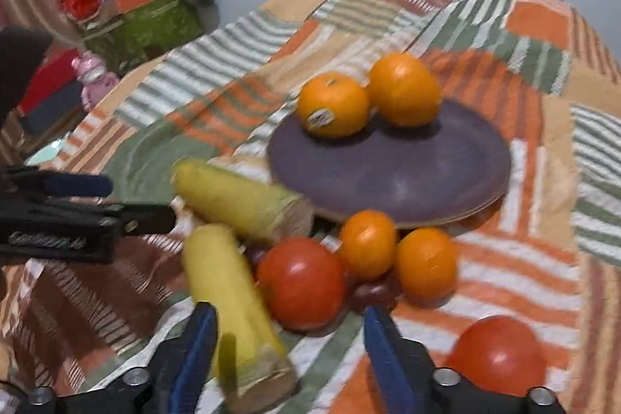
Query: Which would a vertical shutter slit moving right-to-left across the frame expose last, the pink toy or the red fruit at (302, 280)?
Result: the pink toy
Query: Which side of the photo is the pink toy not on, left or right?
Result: right
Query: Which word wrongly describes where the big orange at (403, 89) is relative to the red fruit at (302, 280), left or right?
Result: left
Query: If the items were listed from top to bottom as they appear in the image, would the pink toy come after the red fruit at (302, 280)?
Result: no
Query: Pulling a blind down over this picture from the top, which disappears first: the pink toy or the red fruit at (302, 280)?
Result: the pink toy
